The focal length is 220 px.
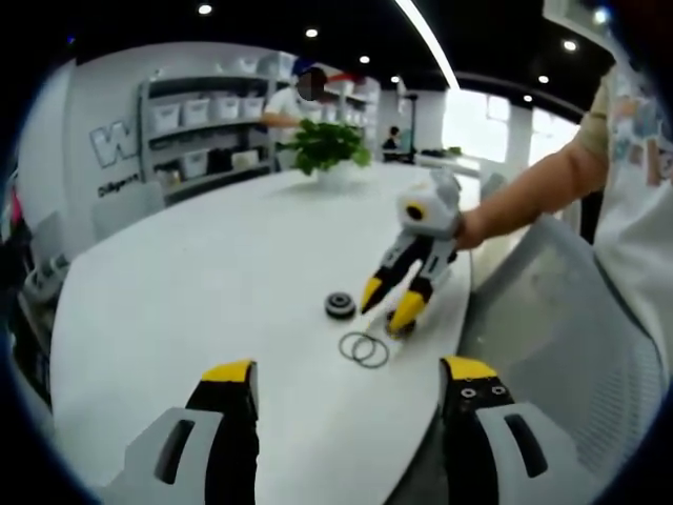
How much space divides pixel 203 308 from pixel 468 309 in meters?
0.44

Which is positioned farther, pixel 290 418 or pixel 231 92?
pixel 231 92

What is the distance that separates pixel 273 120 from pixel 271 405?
5.245 ft

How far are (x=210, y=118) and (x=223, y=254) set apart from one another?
2.05 meters

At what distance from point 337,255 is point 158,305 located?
0.37 m

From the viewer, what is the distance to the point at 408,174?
4.225 ft

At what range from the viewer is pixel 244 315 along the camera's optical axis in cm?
29.7

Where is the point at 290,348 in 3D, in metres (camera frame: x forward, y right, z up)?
(0.253, -0.065, -0.111)

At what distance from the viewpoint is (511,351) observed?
199mm

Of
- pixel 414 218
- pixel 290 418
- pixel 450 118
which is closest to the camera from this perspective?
pixel 290 418

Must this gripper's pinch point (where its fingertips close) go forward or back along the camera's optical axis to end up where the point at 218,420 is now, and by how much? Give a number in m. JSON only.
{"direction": "back", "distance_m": 0.064}

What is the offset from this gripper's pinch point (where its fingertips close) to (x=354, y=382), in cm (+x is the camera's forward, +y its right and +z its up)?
(9.9, 0.8, -7.5)

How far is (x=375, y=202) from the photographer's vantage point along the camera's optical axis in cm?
74.7

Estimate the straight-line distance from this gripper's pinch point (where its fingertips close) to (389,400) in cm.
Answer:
12.6

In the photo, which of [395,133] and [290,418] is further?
[395,133]

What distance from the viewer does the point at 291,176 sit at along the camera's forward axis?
1.21 meters

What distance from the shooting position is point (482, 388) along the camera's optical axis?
0.07 metres

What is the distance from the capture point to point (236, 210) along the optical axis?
0.70 metres

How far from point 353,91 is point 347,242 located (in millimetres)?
3969

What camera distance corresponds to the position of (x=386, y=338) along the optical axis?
10.56 inches

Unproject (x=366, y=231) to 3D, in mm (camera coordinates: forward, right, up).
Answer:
(535, 55, 64)

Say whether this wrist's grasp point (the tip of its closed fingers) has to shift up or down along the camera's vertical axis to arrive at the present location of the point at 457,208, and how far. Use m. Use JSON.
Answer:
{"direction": "up", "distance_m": 0.119}

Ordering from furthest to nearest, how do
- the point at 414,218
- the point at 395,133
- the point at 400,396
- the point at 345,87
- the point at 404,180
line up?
the point at 395,133 → the point at 345,87 → the point at 404,180 → the point at 414,218 → the point at 400,396

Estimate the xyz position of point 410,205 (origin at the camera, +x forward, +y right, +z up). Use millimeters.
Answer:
(249, 78, 62)

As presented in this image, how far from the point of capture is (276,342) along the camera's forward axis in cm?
25.9

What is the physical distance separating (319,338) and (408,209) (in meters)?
0.19

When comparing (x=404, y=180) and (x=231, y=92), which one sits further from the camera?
(x=231, y=92)
